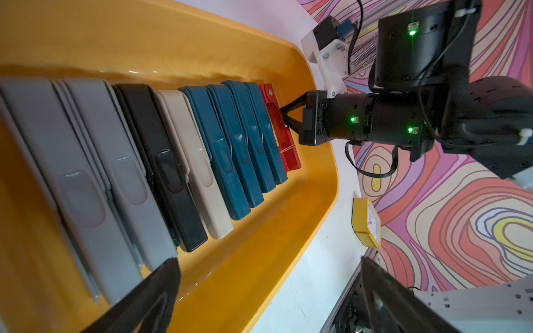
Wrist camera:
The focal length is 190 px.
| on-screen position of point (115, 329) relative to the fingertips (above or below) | Below. |
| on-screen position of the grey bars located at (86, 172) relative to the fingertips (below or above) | Above. |
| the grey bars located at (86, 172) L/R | Left. |
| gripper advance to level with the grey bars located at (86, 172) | 0.04 meters. |
